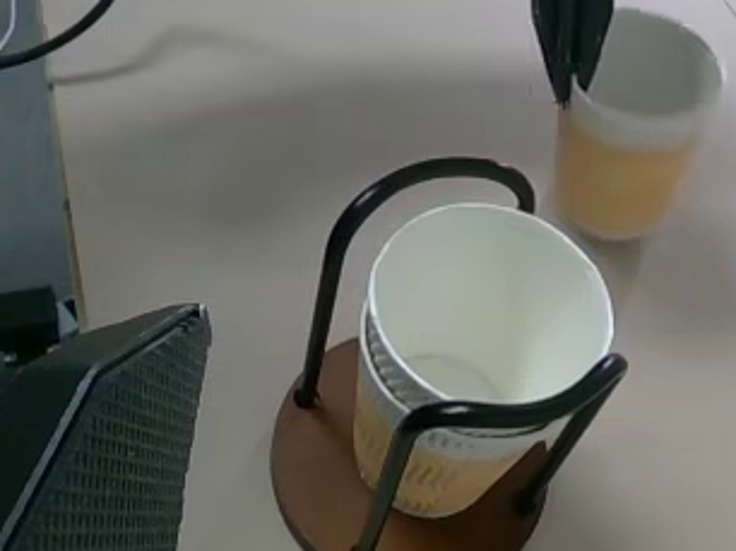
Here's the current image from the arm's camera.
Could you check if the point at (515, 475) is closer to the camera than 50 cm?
Yes
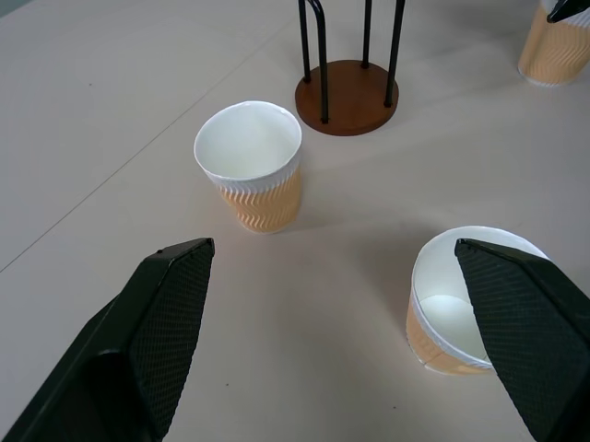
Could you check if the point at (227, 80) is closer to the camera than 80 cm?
Yes
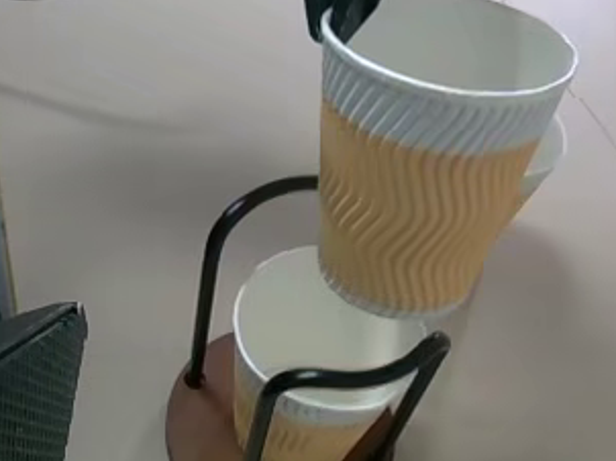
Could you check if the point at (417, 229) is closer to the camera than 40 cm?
Yes
